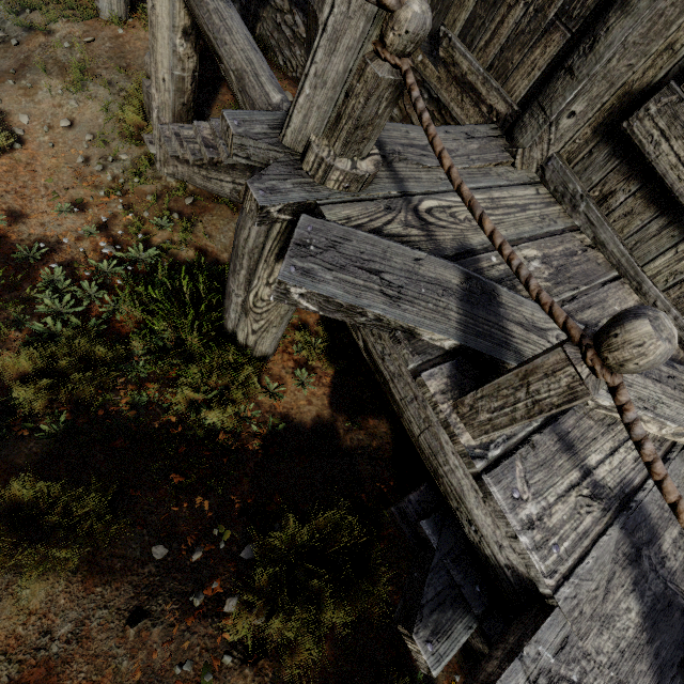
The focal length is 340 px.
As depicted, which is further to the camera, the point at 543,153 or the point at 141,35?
the point at 141,35

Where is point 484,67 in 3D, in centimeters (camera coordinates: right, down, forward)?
(130, -249, 311)

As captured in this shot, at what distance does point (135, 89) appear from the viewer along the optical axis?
14.1 feet

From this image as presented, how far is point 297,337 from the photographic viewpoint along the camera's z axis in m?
4.09

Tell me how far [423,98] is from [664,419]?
11.8 feet

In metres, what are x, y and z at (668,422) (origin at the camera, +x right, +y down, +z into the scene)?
(1.83, 0.45, 1.92)

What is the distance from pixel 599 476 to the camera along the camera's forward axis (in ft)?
5.65

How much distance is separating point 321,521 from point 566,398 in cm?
217

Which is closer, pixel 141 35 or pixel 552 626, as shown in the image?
pixel 552 626

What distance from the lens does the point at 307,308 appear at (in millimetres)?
1615

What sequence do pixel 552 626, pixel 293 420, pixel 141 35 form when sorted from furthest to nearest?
pixel 141 35, pixel 293 420, pixel 552 626

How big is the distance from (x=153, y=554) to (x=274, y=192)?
8.21ft

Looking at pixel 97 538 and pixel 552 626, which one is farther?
pixel 97 538

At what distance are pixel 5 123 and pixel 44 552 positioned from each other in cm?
483

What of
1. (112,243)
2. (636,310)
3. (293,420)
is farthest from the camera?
(112,243)

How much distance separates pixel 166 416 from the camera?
3160mm

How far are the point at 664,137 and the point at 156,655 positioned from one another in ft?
15.3

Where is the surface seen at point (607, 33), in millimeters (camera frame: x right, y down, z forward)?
(1826, -2120, 2352)

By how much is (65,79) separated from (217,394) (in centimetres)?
435

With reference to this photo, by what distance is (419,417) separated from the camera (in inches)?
65.3

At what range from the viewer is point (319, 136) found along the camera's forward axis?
73.3 inches

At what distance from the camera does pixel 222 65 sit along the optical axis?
2.31 m

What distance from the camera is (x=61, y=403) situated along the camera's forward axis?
2971 millimetres
